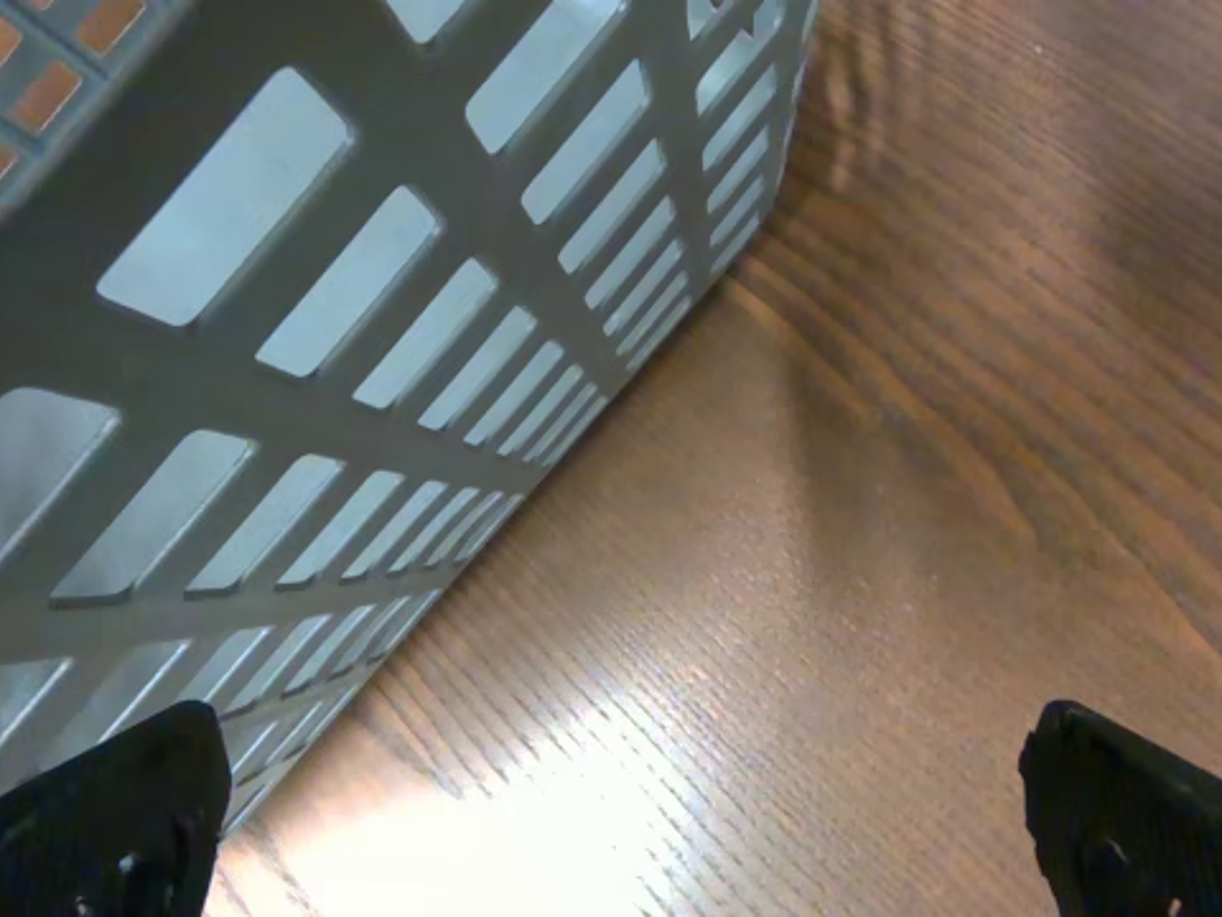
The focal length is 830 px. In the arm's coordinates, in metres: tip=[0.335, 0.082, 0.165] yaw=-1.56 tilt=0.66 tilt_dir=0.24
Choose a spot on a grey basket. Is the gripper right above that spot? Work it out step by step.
Grey basket: pixel (212, 357)
Where the gripper would land: (710, 664)
Gap right in the image ~ -0.039 m
Gap up in the image ~ 0.041 m
Image right, in the arm's axes = (cos(yaw), sin(yaw)) = (cos(-1.56), sin(-1.56)) = (0.011, -1.000)
Image up, in the arm's axes = (-sin(yaw), cos(yaw)) = (1.000, 0.011)
Move = gap right * image right + gap up * image up = -0.039 * (0.011, -1.000) + 0.041 * (1.000, 0.011) = (0.041, 0.039) m
New position = tip + move = (0.335, 0.082) + (0.041, 0.039) = (0.376, 0.121) m
Length of the move = sqrt(0.041**2 + 0.039**2) = 0.057 m
Lined up (within 0.02 m)? 0.057 >= 0.02, so no
